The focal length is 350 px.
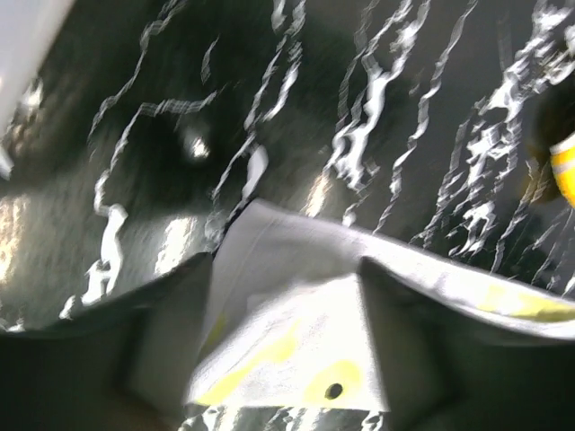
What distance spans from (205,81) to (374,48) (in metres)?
0.090

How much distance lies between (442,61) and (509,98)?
67 mm

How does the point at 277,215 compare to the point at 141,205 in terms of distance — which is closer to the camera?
the point at 141,205

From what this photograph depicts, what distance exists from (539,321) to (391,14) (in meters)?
0.343

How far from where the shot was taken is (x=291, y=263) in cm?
21.2

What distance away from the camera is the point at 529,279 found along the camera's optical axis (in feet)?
1.064

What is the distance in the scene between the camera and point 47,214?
15.3cm

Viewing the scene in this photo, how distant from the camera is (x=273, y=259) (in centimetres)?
20.7

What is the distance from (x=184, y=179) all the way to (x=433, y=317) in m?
0.129

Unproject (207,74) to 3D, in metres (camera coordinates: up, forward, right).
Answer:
(0.065, 0.156, -0.037)

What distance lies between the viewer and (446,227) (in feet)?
0.832

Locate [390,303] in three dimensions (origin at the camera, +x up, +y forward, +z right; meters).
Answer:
(-0.027, 0.111, 0.032)

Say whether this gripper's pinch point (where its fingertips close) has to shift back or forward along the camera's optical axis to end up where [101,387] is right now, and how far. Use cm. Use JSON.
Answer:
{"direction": "back", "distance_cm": 8.4}

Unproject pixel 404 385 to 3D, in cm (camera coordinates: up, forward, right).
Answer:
(-4.7, 9.7, 3.2)

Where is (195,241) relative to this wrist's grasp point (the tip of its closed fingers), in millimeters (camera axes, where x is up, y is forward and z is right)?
(7, 35, -47)

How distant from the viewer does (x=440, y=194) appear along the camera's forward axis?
0.239m

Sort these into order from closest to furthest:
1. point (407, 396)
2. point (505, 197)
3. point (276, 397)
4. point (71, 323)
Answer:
point (71, 323)
point (407, 396)
point (276, 397)
point (505, 197)

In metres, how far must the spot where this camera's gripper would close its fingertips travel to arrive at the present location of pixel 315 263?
0.073

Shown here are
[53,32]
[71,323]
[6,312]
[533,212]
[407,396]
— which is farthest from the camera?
[533,212]

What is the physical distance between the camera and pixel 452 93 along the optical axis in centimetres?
21.1

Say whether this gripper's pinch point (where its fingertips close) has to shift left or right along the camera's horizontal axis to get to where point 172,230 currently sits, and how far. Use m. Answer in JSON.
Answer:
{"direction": "left", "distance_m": 0.057}

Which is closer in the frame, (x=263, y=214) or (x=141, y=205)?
(x=141, y=205)

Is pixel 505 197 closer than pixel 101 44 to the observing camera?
No

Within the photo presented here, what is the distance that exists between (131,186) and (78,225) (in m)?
0.030

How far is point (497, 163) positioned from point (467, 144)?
0.121ft

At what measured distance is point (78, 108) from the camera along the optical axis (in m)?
0.143

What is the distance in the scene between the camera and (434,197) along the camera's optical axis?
238mm
